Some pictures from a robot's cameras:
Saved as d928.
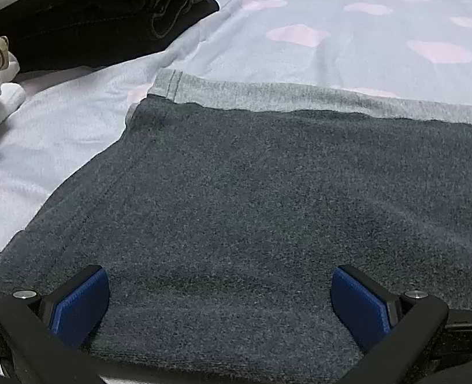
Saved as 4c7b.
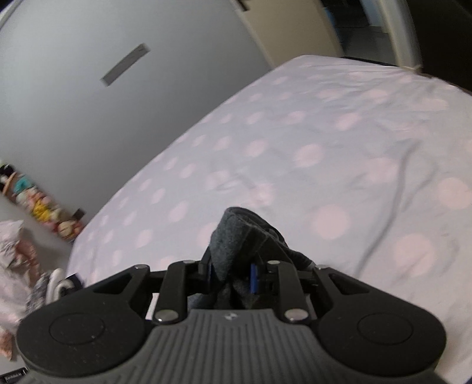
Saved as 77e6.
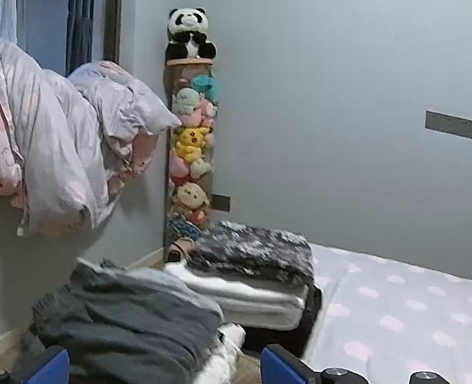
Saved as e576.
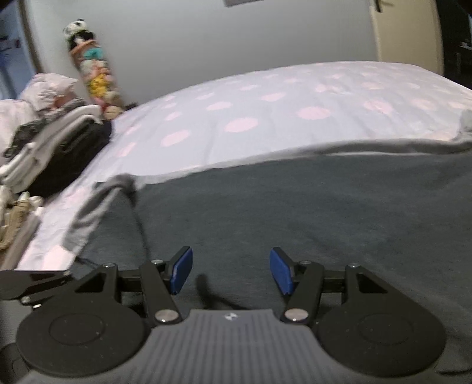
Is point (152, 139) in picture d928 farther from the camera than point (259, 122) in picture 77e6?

No.

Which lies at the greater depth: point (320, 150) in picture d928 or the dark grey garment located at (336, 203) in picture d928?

point (320, 150) in picture d928

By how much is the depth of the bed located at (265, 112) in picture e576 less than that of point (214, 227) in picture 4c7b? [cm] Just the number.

7.3

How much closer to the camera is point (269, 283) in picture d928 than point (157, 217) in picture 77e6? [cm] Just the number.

224.2

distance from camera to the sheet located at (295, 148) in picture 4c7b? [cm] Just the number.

53.5

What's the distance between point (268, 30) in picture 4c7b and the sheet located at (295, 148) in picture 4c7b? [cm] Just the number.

147.4

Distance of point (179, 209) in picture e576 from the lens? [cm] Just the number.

26.7

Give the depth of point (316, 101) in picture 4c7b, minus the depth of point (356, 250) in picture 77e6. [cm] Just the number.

-159.5

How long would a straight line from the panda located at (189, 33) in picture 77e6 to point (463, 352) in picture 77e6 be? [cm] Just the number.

200.0

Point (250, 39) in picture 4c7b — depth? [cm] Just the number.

143.3

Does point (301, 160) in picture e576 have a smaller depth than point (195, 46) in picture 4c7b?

Yes.

